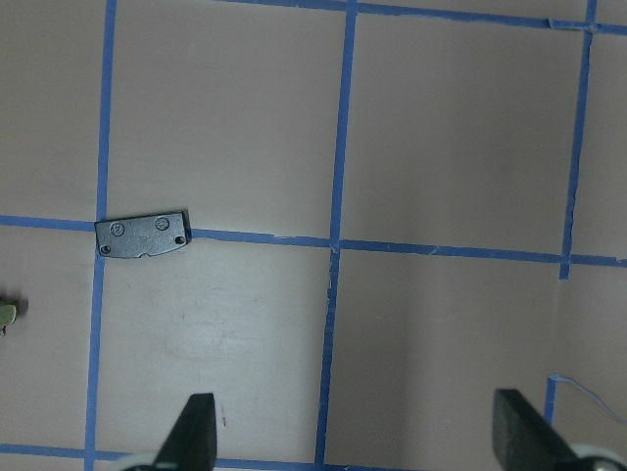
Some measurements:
Estimate the real-world distance between point (x=570, y=295) and point (x=267, y=285). (Unit: mm) -> 319
At what distance from the camera does point (x=290, y=446) appear? (Unit: mm) -> 482
How far is point (x=267, y=285) from where the picture was taken? (Unit: mm) -> 472
Guess how far point (x=266, y=227) is from the lens. (Unit: mm) -> 469
What is the true 3D distance from point (x=290, y=446) to point (x=266, y=227)? (Unit: mm) -> 234
What's the depth of point (x=570, y=295) in this frame? (Unit: mm) -> 479
Can you tell how far point (x=92, y=110) is from the camera? (Unit: mm) -> 458
